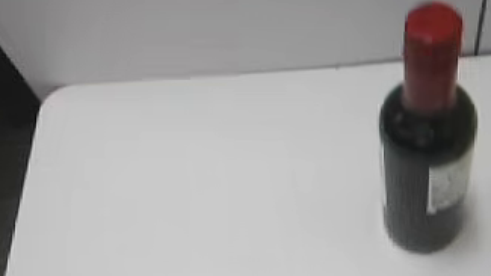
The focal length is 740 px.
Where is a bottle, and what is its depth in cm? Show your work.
Location: (428, 116)
Edges: (379, 127), (476, 127)
Apparent span = 476 − 379 = 97 px
Real span ≈ 5.6 cm
Distance from the camera = focal length × real span / apparent span = 740 × 5.6 / 97 = 42.7 cm
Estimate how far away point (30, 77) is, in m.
0.655
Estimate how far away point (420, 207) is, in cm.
48.0
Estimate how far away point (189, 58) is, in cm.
63.8
